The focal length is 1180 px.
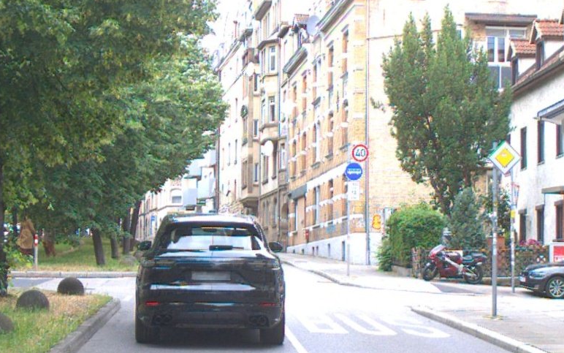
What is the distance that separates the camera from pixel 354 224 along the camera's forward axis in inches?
2118

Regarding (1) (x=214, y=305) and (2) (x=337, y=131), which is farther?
(2) (x=337, y=131)

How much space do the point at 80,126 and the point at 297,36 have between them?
51.0 m

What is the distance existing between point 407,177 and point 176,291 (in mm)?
40238

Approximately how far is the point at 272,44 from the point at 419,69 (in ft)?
116

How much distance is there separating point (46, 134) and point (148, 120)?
2138 centimetres

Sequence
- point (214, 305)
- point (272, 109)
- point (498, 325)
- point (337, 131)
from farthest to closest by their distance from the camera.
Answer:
point (272, 109) > point (337, 131) > point (498, 325) > point (214, 305)

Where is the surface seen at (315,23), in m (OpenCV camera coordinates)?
(1.75, -7.68, 62.83)

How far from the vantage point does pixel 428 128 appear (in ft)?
144

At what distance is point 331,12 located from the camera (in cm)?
6194

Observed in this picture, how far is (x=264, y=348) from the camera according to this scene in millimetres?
15057

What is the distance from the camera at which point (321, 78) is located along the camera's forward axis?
63.9 metres

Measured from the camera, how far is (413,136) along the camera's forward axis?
42909 millimetres

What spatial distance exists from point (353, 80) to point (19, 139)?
34751mm

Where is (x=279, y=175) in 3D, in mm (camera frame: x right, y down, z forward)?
(-195, -60, 75078)

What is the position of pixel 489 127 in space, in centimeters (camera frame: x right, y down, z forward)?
(748, -167, 4323)

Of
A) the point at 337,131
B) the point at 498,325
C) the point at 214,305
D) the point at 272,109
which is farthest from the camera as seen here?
the point at 272,109

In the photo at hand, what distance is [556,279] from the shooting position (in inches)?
1347

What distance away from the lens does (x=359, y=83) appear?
54.0m

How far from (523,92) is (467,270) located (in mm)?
10889

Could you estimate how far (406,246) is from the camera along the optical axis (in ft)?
131
